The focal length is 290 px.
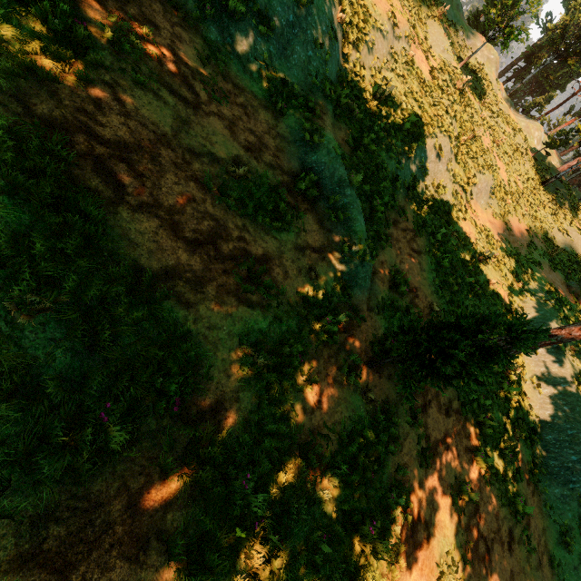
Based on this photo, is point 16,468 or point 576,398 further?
point 576,398

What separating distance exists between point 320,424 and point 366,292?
3884 millimetres

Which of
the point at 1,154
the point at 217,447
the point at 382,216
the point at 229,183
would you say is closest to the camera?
the point at 1,154

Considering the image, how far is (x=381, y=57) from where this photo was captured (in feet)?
40.7

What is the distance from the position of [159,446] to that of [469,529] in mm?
9029

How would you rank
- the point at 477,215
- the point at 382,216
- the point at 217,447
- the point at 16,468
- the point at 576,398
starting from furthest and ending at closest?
the point at 477,215 → the point at 576,398 → the point at 382,216 → the point at 217,447 → the point at 16,468

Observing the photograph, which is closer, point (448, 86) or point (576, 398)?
point (576, 398)

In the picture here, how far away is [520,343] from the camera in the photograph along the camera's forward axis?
16.1 ft

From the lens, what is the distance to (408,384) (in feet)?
21.1

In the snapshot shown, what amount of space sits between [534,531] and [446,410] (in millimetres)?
5346

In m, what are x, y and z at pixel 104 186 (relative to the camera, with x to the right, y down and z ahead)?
(-2.63, -1.47, 4.12)

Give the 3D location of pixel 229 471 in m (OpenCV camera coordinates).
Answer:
(-0.88, 2.61, 4.19)

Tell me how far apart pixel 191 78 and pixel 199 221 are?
331 centimetres

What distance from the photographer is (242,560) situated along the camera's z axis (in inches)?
154

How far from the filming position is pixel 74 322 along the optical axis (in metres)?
3.19

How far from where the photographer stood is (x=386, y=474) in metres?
6.56

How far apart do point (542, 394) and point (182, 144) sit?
16294 millimetres

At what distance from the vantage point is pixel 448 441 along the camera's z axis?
869 cm

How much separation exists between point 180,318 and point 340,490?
4567 mm

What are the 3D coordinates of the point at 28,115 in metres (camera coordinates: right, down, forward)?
(-3.33, -2.22, 3.69)

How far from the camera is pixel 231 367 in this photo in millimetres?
4773

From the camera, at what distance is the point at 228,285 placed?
16.9 ft

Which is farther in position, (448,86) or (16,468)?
(448,86)
